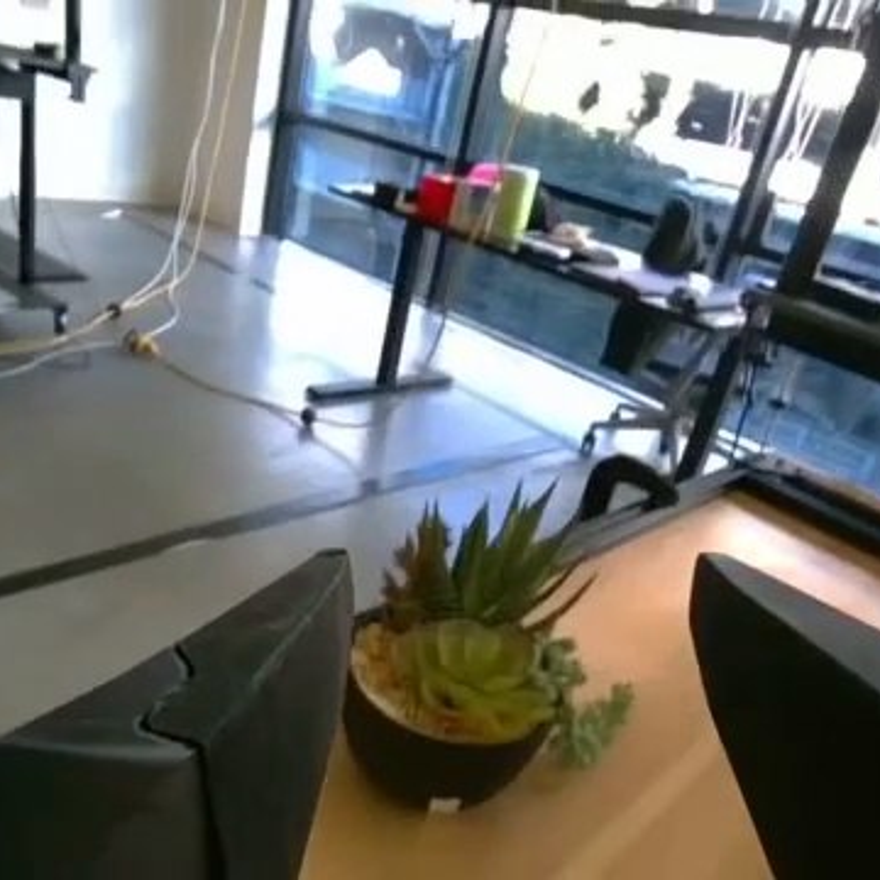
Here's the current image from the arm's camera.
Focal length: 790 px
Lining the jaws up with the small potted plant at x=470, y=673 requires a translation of 3 mm left and 146 mm down.
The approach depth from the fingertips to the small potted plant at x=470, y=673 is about 182 mm.
